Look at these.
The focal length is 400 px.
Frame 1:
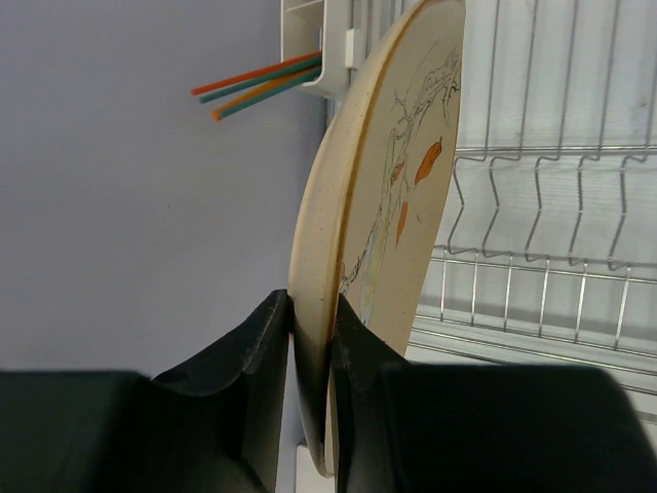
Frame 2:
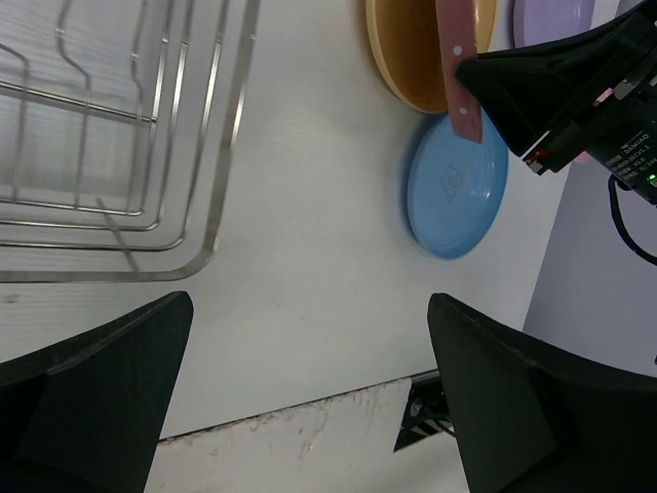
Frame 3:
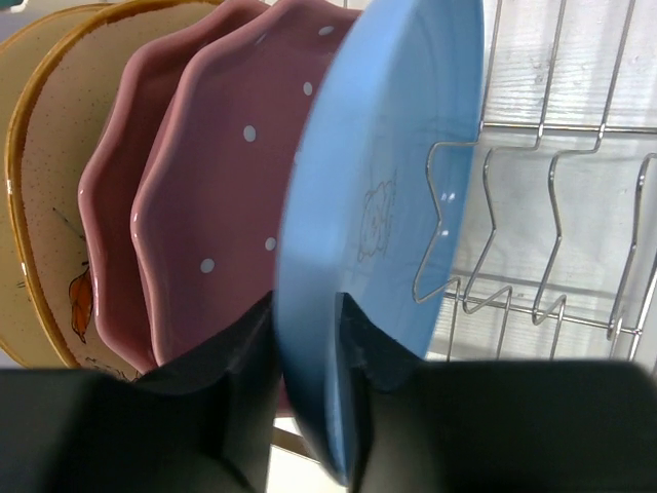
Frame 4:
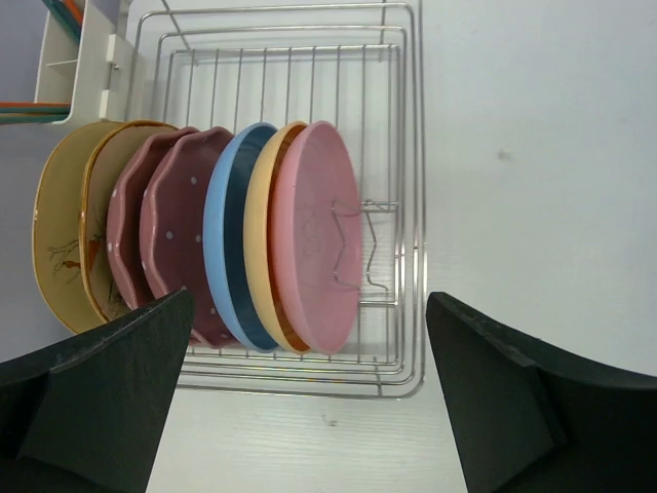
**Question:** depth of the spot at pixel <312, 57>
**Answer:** Close to 49.4 centimetres.

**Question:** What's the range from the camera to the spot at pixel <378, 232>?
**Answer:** Its depth is about 45.9 centimetres.

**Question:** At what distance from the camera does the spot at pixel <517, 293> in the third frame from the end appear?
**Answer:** Looks like 72.8 centimetres.

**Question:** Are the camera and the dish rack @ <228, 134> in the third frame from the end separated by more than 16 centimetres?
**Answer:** yes

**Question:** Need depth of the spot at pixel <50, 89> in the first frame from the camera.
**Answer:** Around 22.6 centimetres.

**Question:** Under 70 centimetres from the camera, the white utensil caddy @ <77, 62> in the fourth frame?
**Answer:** yes

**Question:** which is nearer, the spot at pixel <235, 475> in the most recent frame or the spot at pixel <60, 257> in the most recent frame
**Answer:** The spot at pixel <60, 257> in the most recent frame is closest.

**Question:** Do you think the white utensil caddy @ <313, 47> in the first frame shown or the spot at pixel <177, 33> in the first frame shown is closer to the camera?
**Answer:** The spot at pixel <177, 33> in the first frame shown, I think.

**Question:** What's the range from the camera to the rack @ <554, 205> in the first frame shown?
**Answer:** Maybe 37.0 centimetres.

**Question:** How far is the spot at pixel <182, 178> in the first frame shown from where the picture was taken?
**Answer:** It's 31.7 centimetres away.

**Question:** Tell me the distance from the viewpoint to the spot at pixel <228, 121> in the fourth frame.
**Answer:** I'd say 49.4 centimetres.

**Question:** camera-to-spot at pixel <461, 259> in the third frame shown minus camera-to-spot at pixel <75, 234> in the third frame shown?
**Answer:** 12.3 centimetres behind.

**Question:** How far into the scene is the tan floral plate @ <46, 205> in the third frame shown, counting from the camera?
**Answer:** The depth is 14.0 centimetres.

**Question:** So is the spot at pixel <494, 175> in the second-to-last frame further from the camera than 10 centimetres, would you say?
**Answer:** yes

